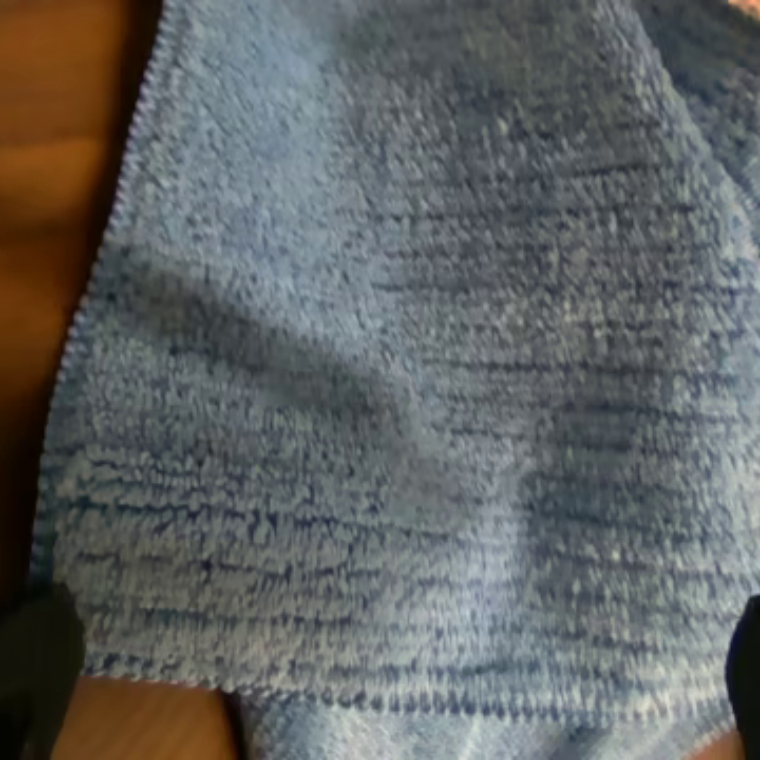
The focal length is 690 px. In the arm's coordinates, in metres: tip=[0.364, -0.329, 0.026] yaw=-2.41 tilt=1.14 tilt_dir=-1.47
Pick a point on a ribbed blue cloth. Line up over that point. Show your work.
Ribbed blue cloth: pixel (425, 503)
Spot straight below the gripper: (243, 625)
Gap right in the image ≈ 0.029 m
Gap up in the image ≈ 0.023 m
Image right, in the arm's axes = (cos(yaw), sin(yaw)) = (cos(-2.41), sin(-2.41)) = (-0.744, -0.668)
Image up, in the arm's axes = (-sin(yaw), cos(yaw)) = (0.668, -0.744)
Move = gap right × image right + gap up × image up = 0.029 × (-0.744, -0.668) + 0.023 × (0.668, -0.744) = (-0.006, -0.036) m
Target = tip + move = (0.364, -0.329) + (-0.006, -0.036) = (0.358, -0.365) m
Length of the move = √((-0.006)² + (-0.036)²) = 0.036 m
Lined up before the move (within 0.02 m)? 0.036 ≥ 0.02, so no
